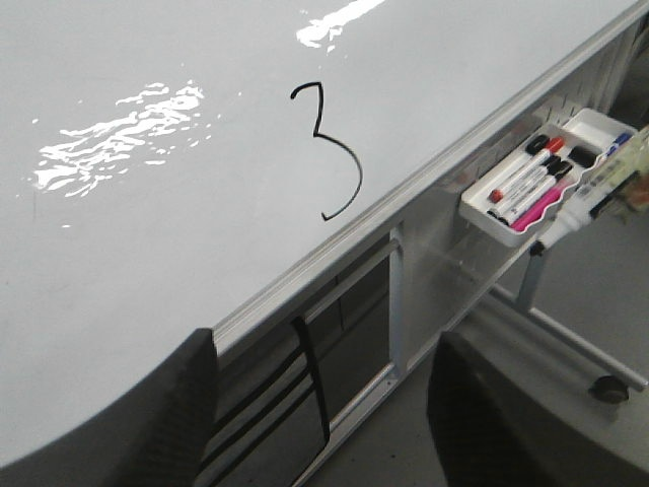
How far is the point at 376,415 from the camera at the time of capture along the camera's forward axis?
112.1 cm

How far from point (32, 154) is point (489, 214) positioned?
0.463m

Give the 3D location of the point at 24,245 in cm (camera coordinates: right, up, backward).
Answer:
(-16.7, -1.2, -28.1)

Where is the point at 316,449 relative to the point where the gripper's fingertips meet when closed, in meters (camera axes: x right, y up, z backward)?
(-0.010, -0.250, -0.512)

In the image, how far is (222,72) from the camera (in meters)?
0.335

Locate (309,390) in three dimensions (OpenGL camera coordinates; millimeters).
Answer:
(-16, -174, -524)

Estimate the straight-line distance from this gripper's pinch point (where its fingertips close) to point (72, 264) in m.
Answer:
0.230

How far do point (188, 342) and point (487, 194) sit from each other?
0.551 metres

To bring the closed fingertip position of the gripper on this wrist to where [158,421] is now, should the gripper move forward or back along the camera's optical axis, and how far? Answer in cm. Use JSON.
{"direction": "back", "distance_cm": 4.0}

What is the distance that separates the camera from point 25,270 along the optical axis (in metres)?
0.281

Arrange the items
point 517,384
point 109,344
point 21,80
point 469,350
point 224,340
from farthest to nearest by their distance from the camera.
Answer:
point 517,384 → point 224,340 → point 109,344 → point 21,80 → point 469,350

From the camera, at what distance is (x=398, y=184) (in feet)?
1.363

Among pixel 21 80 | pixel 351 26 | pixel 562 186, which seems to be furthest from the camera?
pixel 562 186

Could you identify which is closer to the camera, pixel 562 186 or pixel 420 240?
pixel 420 240

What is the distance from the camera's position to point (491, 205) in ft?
1.955

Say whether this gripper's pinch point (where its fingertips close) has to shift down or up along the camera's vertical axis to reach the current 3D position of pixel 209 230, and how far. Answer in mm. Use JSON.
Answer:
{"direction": "up", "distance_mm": 28}

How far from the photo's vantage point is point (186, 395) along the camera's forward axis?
3.52 inches

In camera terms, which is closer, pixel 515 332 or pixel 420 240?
pixel 420 240

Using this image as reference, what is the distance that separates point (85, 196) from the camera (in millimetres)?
296

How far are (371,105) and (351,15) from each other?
0.068m

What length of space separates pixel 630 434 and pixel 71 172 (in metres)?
1.199

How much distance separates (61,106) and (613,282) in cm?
138.5

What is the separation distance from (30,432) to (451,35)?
422 millimetres

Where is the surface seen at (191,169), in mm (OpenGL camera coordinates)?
(-87, 35, -327)

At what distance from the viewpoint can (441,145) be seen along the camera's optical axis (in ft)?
1.441

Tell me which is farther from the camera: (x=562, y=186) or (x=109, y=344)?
(x=562, y=186)

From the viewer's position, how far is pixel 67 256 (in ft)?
0.957
